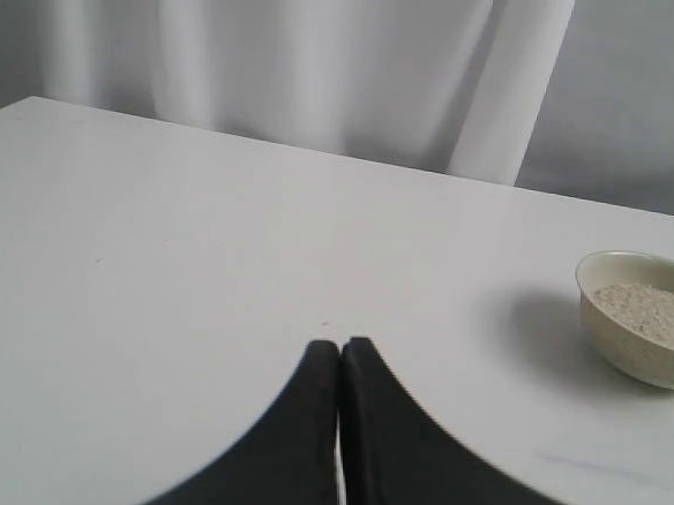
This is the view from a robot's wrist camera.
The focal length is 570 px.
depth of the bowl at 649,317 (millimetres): 416
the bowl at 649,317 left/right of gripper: right
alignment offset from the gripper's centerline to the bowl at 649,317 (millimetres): right by 226 and down by 119
